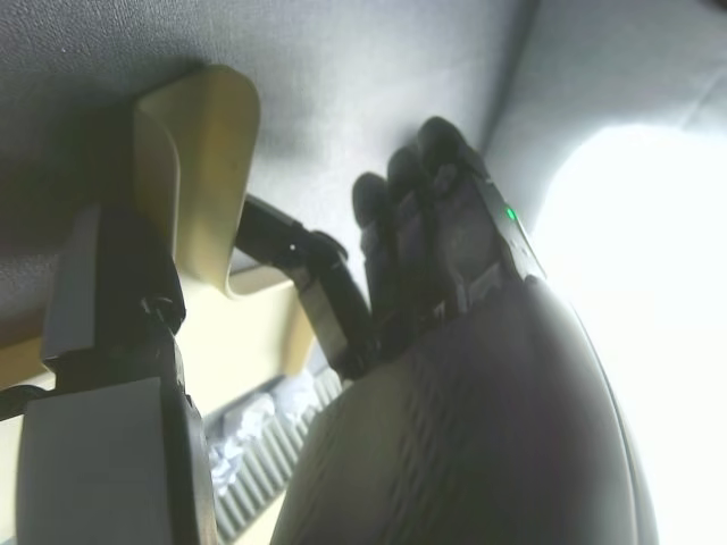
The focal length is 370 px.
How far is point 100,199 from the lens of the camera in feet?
0.370

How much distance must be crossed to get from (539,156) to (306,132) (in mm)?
245

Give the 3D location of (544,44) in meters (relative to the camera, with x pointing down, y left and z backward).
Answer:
(-0.192, -0.122, -0.290)

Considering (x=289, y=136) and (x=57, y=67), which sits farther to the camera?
(x=289, y=136)

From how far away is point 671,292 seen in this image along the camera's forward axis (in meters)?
0.331

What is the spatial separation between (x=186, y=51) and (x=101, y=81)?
0.026m

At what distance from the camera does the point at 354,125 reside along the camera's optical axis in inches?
7.42

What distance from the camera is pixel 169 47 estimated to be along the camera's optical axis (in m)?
0.106

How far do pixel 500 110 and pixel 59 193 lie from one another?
0.325 m

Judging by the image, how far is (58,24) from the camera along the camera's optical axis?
0.084m

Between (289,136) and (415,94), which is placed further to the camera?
(415,94)

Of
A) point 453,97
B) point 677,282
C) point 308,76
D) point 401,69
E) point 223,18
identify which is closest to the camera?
point 223,18

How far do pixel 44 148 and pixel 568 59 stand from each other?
325mm

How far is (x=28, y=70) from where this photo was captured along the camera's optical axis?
0.276 ft

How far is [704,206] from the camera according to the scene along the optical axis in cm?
27.3

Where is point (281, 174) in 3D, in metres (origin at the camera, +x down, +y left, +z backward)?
(-0.052, 0.048, -0.167)

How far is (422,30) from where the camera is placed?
0.622 feet

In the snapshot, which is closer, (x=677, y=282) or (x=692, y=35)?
(x=692, y=35)

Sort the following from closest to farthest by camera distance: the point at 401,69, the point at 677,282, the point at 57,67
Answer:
1. the point at 57,67
2. the point at 401,69
3. the point at 677,282

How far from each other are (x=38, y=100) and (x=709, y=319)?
0.445m

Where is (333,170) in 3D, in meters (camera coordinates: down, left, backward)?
(-0.062, 0.029, -0.194)

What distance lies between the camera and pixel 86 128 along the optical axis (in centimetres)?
10.0

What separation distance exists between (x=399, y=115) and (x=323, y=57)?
7.2 cm
